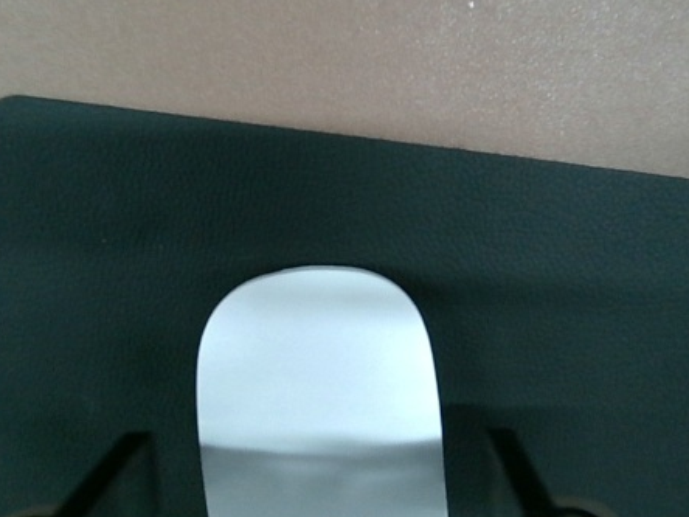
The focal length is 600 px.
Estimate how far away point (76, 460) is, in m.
0.167
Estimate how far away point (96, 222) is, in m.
0.153
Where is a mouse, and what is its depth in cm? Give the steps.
Position in the image: (318, 412)
Edges: (200, 436), (440, 420)
Span in the image = sqrt((440 - 200)**2 + (436 - 420)**2) = 241 px
Physical span ~ 5.8 cm
Distance = focal length * physical span / span in the image = 600 * 5.8 / 241 = 14.4 cm
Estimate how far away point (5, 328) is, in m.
0.159
